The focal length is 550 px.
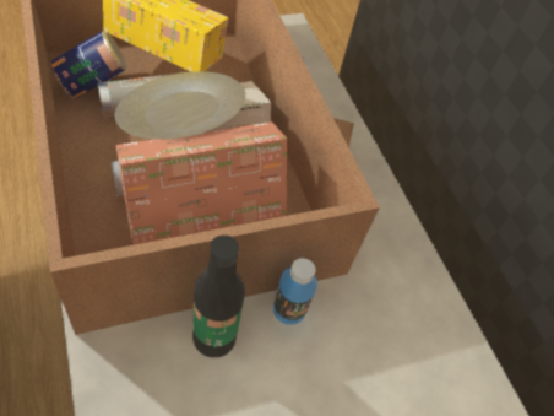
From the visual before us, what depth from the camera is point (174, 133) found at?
29.71 inches

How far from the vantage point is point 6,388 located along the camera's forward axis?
1474mm

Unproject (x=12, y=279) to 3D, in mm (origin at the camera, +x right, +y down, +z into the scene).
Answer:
(-816, 220, 1665)

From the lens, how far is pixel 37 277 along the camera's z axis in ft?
5.509

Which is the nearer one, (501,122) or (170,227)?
(170,227)

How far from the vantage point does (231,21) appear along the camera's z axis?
1.122m

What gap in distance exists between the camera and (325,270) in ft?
2.646

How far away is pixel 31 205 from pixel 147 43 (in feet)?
3.703

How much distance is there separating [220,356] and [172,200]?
21.7cm

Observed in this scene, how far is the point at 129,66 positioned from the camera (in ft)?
3.427

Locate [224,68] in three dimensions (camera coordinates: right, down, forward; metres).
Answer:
(-0.102, -0.272, 1.078)

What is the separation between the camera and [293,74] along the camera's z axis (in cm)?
86.9

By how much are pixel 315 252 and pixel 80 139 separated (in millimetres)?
457

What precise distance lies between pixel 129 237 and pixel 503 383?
568mm

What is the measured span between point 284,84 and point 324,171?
18.4 cm

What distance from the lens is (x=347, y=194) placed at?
2.485 ft

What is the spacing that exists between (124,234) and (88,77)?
29.6 cm

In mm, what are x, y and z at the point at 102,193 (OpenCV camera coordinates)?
(-277, -23, 864)

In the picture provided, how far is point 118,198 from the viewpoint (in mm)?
862
